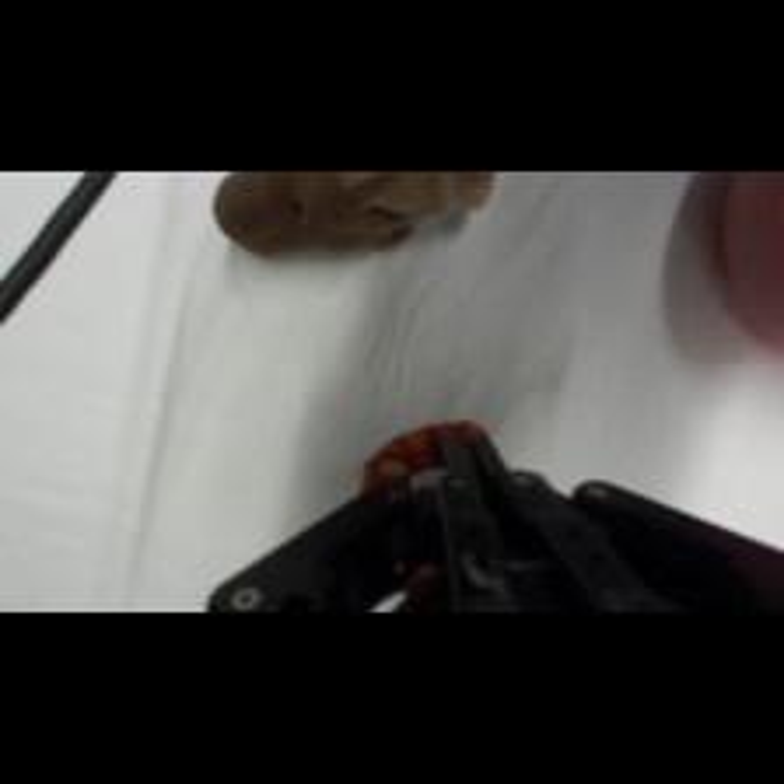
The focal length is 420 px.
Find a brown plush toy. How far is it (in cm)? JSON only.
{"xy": [351, 208], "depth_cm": 17.0}
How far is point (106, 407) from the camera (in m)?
0.225
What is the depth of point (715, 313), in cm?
23.3
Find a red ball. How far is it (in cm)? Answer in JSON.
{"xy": [418, 460], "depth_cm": 15.4}
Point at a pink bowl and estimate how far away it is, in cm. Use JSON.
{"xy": [743, 246], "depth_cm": 20.3}
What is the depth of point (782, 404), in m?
0.243
